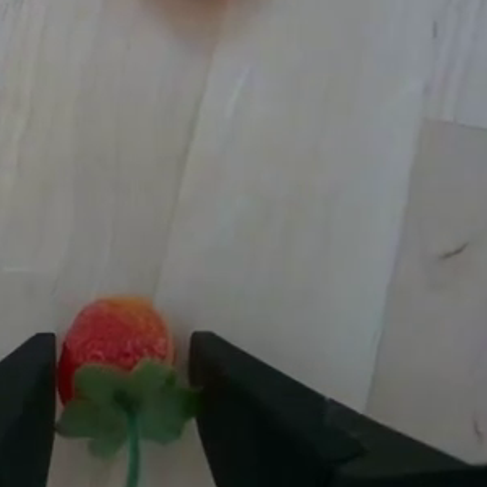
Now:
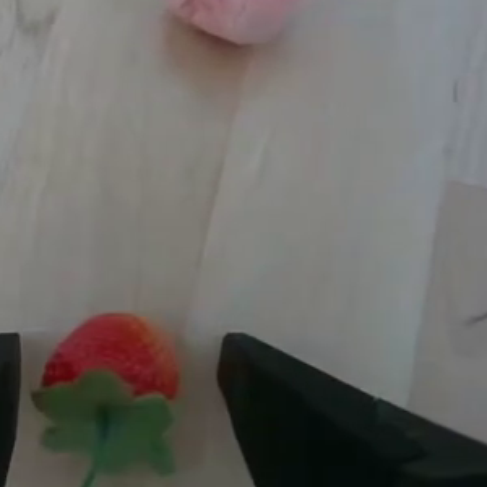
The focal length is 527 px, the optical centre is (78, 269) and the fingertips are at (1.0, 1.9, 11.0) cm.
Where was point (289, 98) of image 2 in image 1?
[268, 37]
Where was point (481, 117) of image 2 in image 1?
[460, 54]
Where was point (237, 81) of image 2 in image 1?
[216, 22]
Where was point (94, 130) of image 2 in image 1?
[74, 74]
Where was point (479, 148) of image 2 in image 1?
[457, 86]
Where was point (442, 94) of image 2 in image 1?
[421, 31]
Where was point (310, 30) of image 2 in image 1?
out of view
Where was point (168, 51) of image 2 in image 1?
out of view
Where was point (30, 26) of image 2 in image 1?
out of view
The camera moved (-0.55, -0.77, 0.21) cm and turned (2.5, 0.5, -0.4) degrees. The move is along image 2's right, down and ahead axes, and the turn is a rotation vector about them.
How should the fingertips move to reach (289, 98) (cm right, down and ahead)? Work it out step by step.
Match in image 1: (268, 37)
Lens distortion: small
Without the rotation = (268, 37) rotated by (-2.5, -0.5, 0.4) degrees = (261, 66)
Parallax in y = 66 - 98 = -32 px
Pixels from centre = 66 - 269 = -203 px
Depth = (focal length × move down - pixels from centre × move ahead) / parallax = (527 × (-0.77) - (-203) × 0.21) / (-32) = (-405.79 - (-42.63)) / (-32) = -363.16 / (-32) = 11.3 cm
Right of the camera = (x - centre x) × depth / focal length = (289 - 78) × 11.3 / 527 = 4.5 cm
Down from the camera = (y - centre y) × depth / focal length = (98 - 269) × 11.3 / 527 = -3.7 cm
From the fingertips = (right, down, depth) - fingertips = (4.5, -3.7, 11.3) - (1.0, 1.9, 11.0) = (3.5, -5.6, 0.3) cm
Between the fingers? no
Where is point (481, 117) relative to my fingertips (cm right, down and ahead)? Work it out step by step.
Match in image 1: (460, 54)
Lens distortion: small
Without the rotation = (460, 54) rotated by (-2.5, -0.5, 0.4) degrees = (448, 84)
Parallax in x = 448 - 481 = -33 px
Pixels from centre = 448 - 78 = 370 px
Depth = (focal length × move right - pixels from centre × move ahead) / parallax = (527 × (-0.55) - 370 × 0.21) / (-33) = (-289.85 - 77.7) / (-33) = -367.55 / (-33) = 11.1 cm
Right of the camera ≈ 8.6 cm
Down from the camera ≈ -3.3 cm
From the fingertips = (right, down, depth) - fingertips = (8.6, -3.3, 11.1) - (1.0, 1.9, 11.0) = (7.6, -5.2, 0.1) cm
Between the fingers? no
